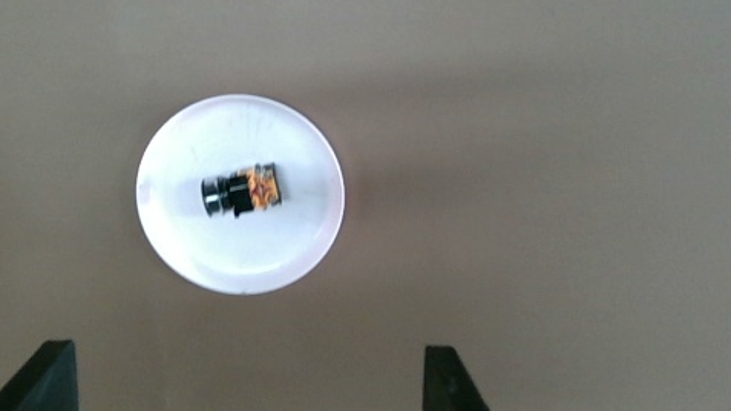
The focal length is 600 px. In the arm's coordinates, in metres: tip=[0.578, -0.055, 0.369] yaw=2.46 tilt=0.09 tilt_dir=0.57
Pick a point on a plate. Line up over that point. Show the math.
Plate: pixel (258, 252)
Spot straight below the gripper: (290, 127)
Error right in the image ~ -0.032 m
Error up in the image ~ -0.120 m
Image right, in the arm's axes = (cos(yaw), sin(yaw)) = (cos(2.46), sin(2.46)) = (-0.777, 0.630)
Image up, in the arm's axes = (-sin(yaw), cos(yaw)) = (-0.630, -0.777)
Move = error right * image right + error up * image up = -0.032 * (-0.777, 0.630) + (-0.120) * (-0.630, -0.777) = (0.100, 0.073) m
Target = tip + move = (0.578, -0.055) + (0.100, 0.073) = (0.678, 0.018) m
Distance to move = sqrt(0.100**2 + 0.073**2) = 0.124 m
Lined up already (within 0.02 m)? 0.124 >= 0.02, so no
